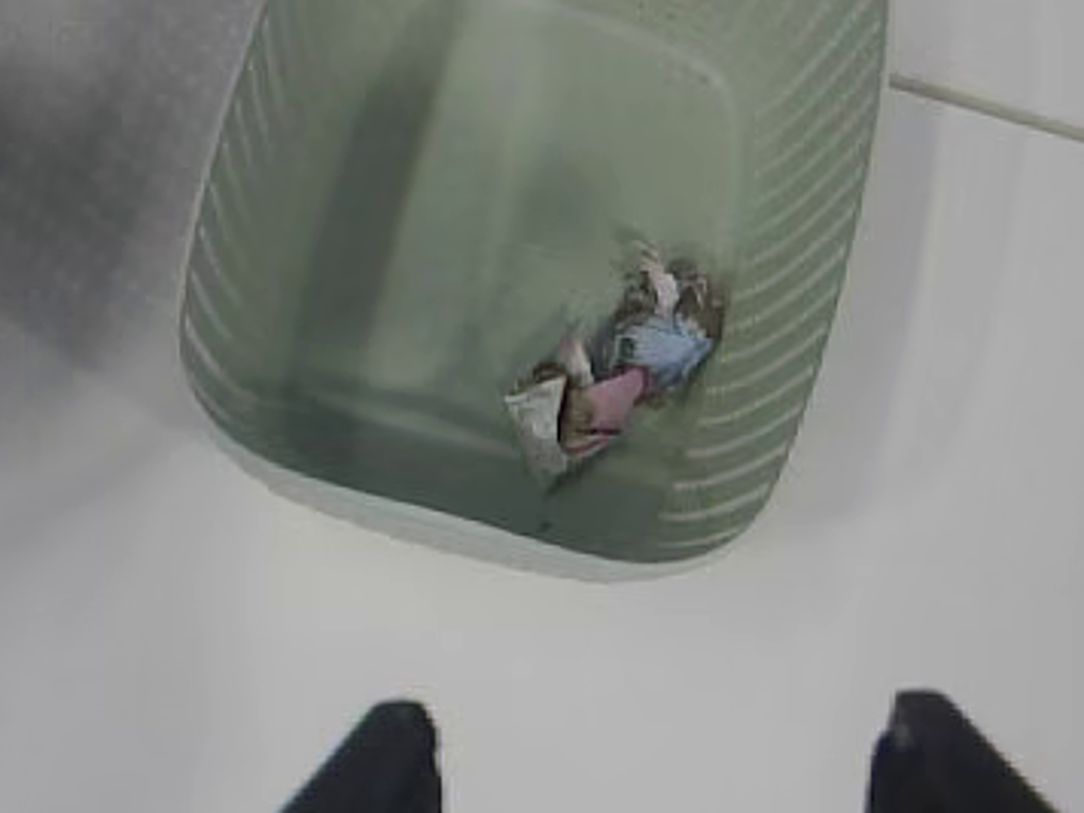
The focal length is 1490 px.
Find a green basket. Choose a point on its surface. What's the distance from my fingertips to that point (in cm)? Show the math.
Where the fingertips would meet: pixel (652, 738), depth ≈ 12.1 cm
Green basket: pixel (336, 123), depth ≈ 44.7 cm
Ahead = object depth - fingertip depth = 44.7 - 12.1 = 32.6 cm
Right of the fingertips ≈ -9.7 cm
Down from the fingertips ≈ -11.5 cm
Straight-line distance = √(ahead² + right² + down²) = √(32.6² + (-9.7)² + (-11.5)²) = 35.9 cm
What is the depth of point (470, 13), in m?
0.47
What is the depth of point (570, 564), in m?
0.35
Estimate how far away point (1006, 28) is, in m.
0.52
